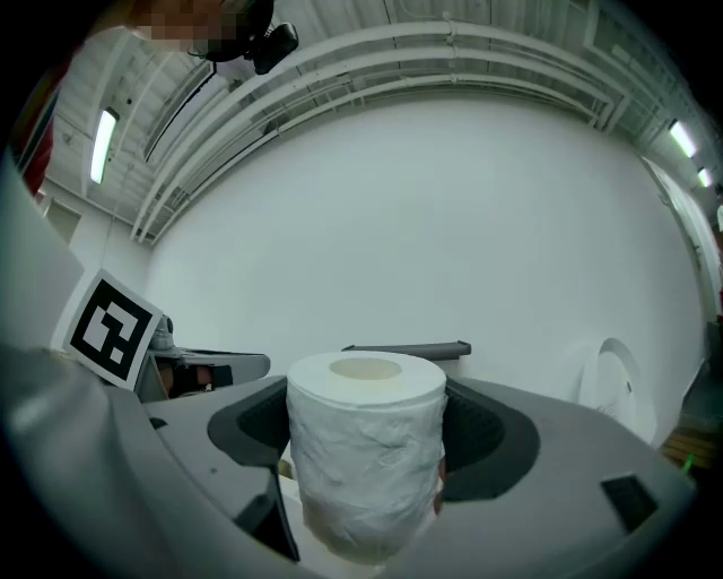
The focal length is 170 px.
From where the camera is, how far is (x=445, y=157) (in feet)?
1.78

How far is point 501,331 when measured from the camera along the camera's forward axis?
37.1cm

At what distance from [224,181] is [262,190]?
78.8 cm

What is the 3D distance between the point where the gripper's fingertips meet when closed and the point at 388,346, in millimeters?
352

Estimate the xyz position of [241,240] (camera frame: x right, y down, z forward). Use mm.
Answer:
(-651, -266, 768)

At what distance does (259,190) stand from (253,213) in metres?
0.18

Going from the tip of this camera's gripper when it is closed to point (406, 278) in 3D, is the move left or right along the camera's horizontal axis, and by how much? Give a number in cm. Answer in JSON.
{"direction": "right", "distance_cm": 12.7}

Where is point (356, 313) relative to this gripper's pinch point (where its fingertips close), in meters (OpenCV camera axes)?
(-0.016, 0.015, 0.387)

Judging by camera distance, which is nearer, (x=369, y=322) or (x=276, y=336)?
(x=369, y=322)

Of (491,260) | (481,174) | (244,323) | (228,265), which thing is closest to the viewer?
(491,260)

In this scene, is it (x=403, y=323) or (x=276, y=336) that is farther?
(x=276, y=336)

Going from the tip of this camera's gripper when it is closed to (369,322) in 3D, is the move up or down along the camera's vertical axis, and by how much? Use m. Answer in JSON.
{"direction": "down", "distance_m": 0.038}

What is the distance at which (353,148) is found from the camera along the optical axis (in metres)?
0.70

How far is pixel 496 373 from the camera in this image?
0.35m

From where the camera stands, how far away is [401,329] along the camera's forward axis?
44.8 cm

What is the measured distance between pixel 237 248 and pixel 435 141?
42.73 inches

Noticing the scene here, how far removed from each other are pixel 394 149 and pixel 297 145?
2.335ft

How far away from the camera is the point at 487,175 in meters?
0.48

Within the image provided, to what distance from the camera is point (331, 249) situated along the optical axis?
1.886 feet

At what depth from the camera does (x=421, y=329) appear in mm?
433

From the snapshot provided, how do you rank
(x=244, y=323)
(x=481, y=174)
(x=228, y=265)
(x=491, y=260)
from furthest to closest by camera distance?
(x=228, y=265), (x=244, y=323), (x=481, y=174), (x=491, y=260)

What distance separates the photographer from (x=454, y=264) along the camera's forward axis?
1.468 feet

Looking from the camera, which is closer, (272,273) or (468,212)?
(468,212)

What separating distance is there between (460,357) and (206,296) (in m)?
1.22

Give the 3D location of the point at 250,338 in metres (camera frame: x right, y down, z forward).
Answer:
(-0.456, 0.193, 0.595)

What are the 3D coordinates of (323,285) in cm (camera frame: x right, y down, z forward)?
(-13.3, -1.7, 54.9)

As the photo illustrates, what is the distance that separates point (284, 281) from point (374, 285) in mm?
348
